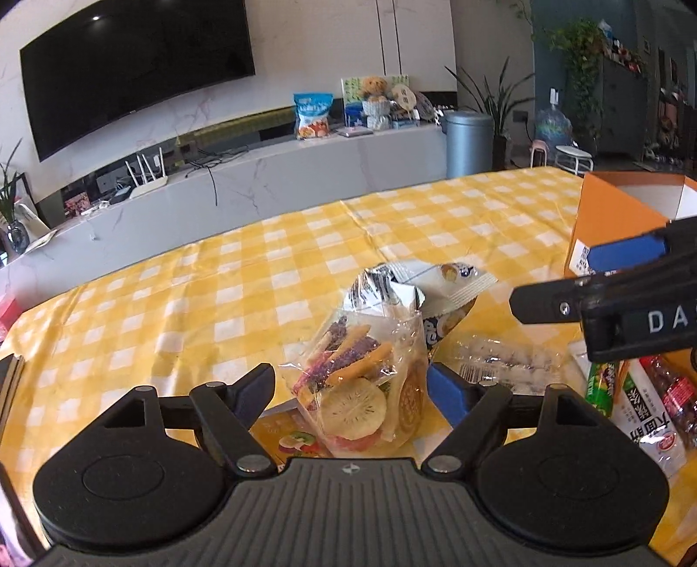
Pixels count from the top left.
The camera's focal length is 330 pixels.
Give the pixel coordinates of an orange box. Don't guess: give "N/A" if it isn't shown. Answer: 609,217
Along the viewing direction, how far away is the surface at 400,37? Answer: Approx. 1372 millimetres.
